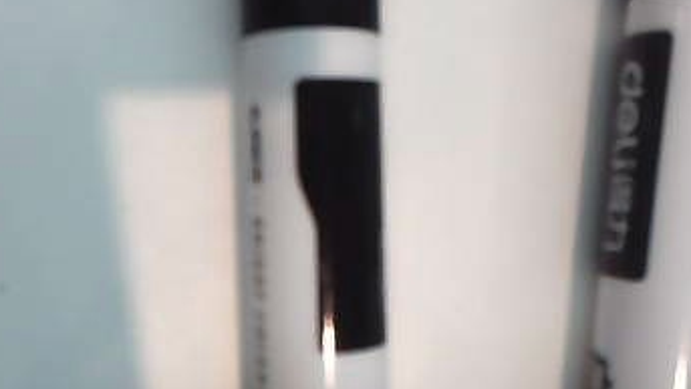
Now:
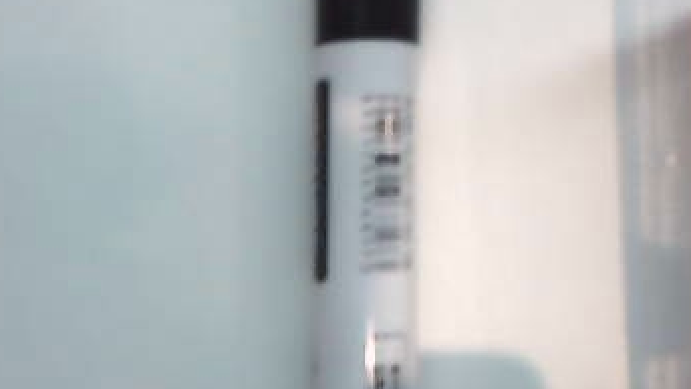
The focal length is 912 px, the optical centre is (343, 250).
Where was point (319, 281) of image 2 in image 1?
[629, 279]
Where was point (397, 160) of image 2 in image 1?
out of view
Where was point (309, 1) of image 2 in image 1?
out of view
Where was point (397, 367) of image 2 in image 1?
out of view
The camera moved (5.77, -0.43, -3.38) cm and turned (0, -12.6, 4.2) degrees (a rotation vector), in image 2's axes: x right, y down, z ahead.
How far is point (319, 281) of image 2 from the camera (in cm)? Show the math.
Match in image 1: (629, 279)
Lens distortion: small
Without the rotation = (629, 279) rotated by (0, 12.6, -4.2) degrees = (871, 251)
Disparity in x = 871 − 319 = 552 px
Pixels from centre = 871 − 343 = 528 px
Depth = (focal length × move right − pixels from centre × move ahead) ÷ disparity = (912 × 5.77 − 528 × (-3.38)) ÷ 552 = (5262.24 − (-1784.64)) ÷ 552 = 7046.88 ÷ 552 = 12.8 cm
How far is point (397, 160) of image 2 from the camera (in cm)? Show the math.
Match in image 1: out of view, so can't triangulate
Depth by eye ≈ 12.5 cm
